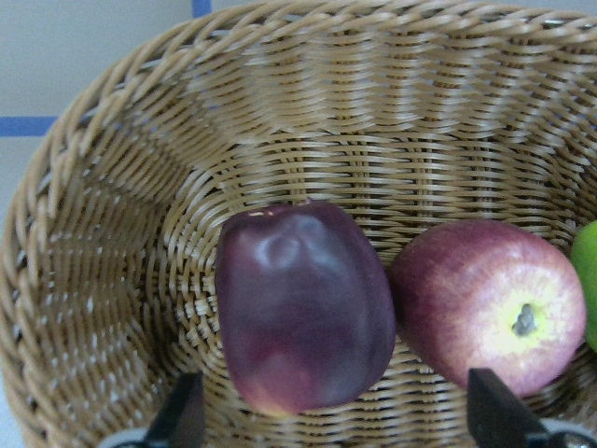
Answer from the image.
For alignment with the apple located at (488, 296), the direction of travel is right.
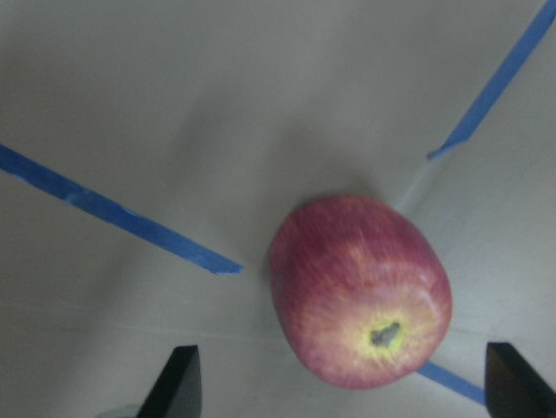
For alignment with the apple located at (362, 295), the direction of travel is right.
